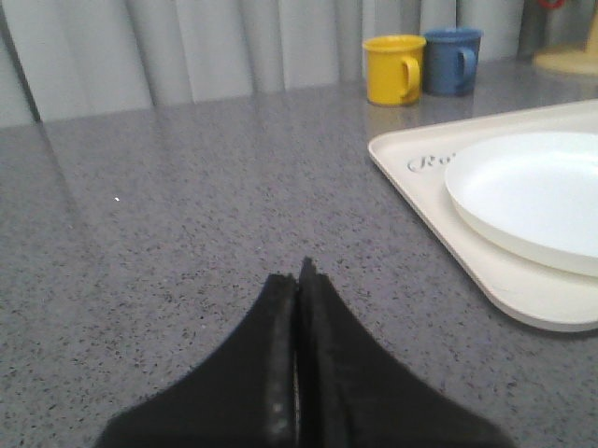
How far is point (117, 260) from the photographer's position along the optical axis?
0.324 m

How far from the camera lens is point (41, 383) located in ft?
0.764

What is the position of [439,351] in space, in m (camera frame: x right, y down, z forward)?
(0.069, 0.073, 0.227)

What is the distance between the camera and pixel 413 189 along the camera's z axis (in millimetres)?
373

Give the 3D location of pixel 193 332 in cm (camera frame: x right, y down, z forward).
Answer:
(-5.9, 7.2, 25.4)

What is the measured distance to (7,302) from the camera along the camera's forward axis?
0.962 ft

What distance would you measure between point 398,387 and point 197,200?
34.3 centimetres

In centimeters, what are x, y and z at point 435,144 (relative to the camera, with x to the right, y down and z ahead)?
(13.3, -5.8, 44.9)

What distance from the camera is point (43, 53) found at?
1.956 ft

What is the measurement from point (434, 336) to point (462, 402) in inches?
1.54

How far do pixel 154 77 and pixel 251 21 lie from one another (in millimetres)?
159

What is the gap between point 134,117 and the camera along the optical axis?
0.629 meters

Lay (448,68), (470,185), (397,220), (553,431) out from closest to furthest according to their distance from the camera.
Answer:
1. (553,431)
2. (397,220)
3. (470,185)
4. (448,68)

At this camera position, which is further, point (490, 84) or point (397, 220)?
point (490, 84)

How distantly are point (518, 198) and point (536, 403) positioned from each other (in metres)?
0.179

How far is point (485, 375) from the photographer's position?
0.212m

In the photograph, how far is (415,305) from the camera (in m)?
0.256

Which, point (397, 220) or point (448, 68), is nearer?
point (397, 220)

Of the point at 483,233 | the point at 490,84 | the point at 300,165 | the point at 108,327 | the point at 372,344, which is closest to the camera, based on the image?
the point at 372,344

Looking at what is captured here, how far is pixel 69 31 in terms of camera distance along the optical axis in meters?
0.589

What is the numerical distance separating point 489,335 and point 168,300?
182 millimetres

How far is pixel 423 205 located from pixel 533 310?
0.121 metres

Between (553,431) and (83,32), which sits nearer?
(553,431)
